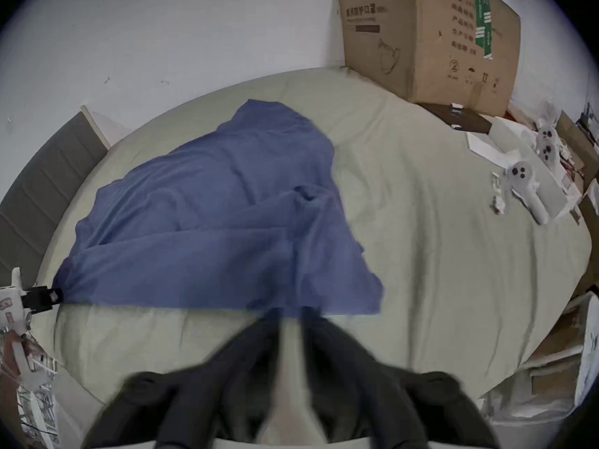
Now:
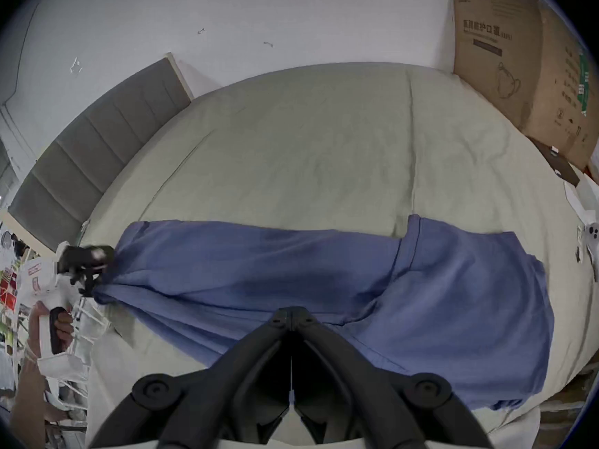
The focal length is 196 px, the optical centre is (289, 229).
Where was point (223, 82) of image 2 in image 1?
[133, 126]
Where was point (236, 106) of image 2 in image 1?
[133, 154]
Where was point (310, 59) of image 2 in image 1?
[204, 88]
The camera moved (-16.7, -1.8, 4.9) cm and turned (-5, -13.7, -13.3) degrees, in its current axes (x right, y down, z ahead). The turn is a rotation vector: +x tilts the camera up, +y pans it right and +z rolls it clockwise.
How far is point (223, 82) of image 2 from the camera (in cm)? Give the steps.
Match in image 1: (133, 126)
Lens distortion: too large to triangulate
Depth by eye ≈ 89.7 cm
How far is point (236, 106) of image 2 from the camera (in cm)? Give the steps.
Match in image 1: (133, 154)
Lens distortion: too large to triangulate
Depth by eye ≈ 56.1 cm
